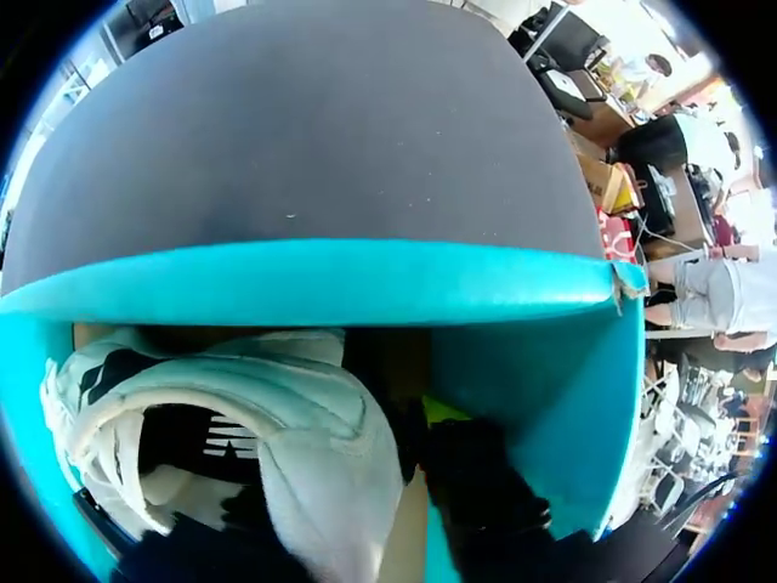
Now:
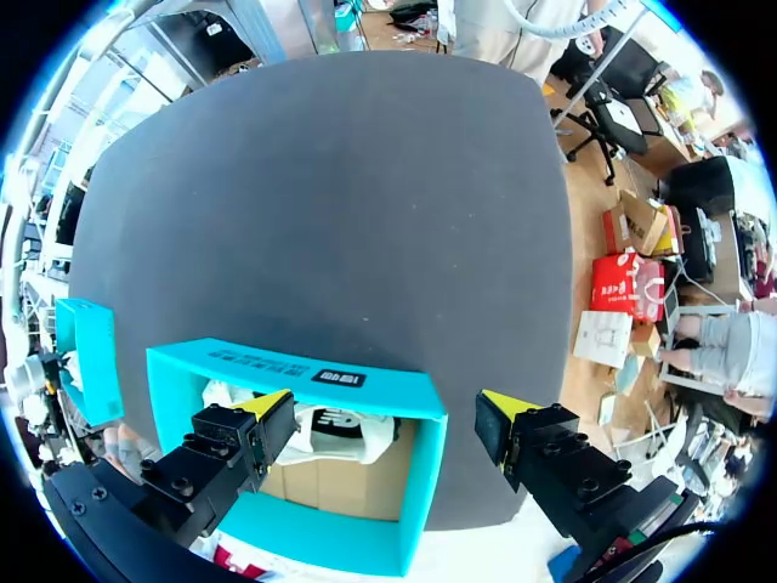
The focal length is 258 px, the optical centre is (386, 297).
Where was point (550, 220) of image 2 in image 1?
[538, 110]
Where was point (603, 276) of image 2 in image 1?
hidden
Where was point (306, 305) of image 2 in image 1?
[188, 216]
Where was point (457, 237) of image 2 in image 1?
[430, 105]
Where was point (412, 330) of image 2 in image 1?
[383, 227]
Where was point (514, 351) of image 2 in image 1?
hidden
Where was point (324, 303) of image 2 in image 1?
[217, 204]
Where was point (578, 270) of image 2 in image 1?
hidden
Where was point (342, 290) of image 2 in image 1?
[249, 178]
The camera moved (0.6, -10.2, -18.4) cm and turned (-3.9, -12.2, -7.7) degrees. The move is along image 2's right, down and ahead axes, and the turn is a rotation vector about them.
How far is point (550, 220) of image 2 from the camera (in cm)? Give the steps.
Same point in image 1: (538, 110)
Lens distortion: too large to triangulate
Depth by eye ~ 34.6 cm
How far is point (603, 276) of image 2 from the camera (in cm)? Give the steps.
Same point in image 1: hidden, so can't triangulate
Depth by eye ~ 96.3 cm
